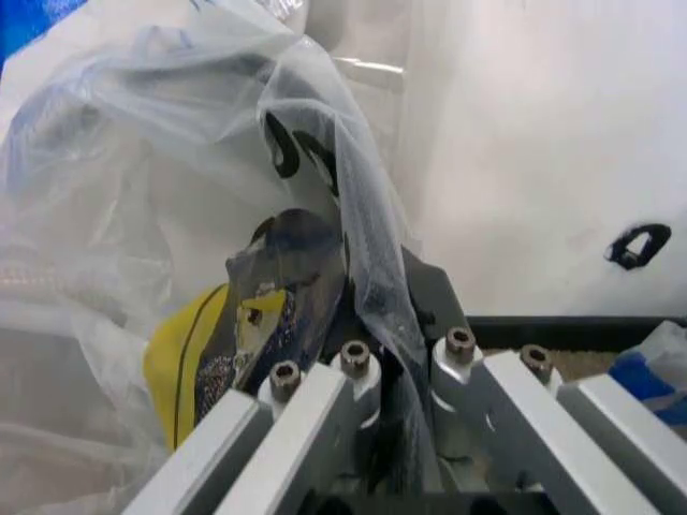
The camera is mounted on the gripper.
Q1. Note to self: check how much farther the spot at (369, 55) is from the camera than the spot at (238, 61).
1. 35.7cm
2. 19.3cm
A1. 2

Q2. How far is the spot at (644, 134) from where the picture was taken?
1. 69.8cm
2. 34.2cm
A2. 2

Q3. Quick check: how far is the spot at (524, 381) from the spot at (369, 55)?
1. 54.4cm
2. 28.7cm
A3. 2

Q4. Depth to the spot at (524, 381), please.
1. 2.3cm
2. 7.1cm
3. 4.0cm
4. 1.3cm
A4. 2

